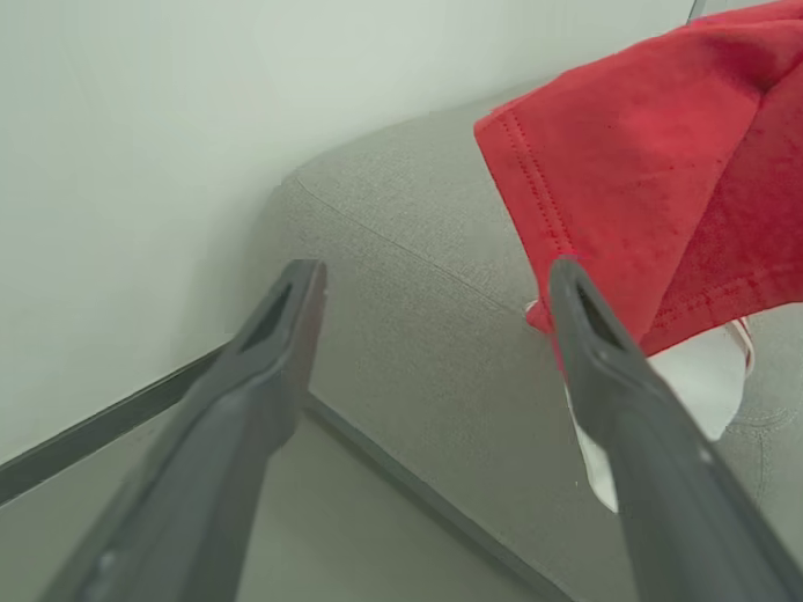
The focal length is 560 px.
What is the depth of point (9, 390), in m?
0.53
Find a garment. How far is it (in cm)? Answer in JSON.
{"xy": [709, 163], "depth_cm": 22.3}
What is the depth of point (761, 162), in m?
0.23
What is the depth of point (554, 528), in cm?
46.9
